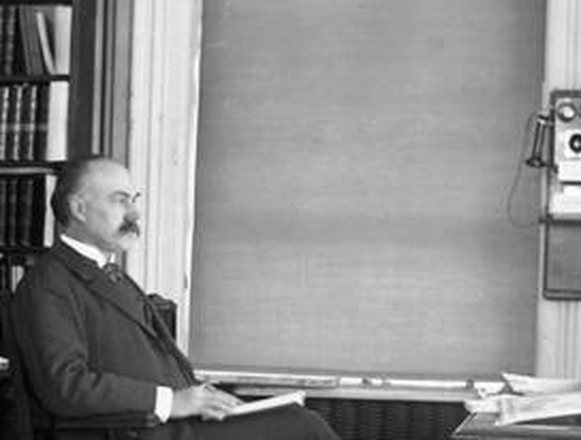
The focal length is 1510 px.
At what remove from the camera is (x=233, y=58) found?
4.98 metres

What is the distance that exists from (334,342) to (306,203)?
0.46m

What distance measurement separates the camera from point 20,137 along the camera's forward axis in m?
4.71

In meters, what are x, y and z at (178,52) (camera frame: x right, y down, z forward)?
(-0.36, -0.53, 4.81)

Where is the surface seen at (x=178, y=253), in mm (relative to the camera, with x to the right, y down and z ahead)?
(-357, 105, 4785)

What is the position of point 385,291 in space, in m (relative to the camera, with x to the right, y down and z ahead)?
(0.31, 0.23, 4.88)

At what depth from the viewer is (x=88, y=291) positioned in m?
3.80

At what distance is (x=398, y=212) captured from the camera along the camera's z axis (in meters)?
4.87

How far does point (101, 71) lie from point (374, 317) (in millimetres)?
1180

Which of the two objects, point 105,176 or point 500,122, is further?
point 500,122

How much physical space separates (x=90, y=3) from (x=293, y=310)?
118cm

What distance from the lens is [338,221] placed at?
490 centimetres

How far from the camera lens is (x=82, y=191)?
3862mm

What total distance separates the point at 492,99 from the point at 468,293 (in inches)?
24.4

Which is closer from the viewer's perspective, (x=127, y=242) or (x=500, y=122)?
(x=127, y=242)

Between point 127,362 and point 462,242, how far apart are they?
145cm

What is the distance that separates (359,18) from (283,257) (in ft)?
2.66

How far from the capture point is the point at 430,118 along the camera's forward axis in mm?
4864

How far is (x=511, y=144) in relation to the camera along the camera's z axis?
15.8 ft

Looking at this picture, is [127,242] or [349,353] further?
[349,353]

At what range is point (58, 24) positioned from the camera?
15.7 feet
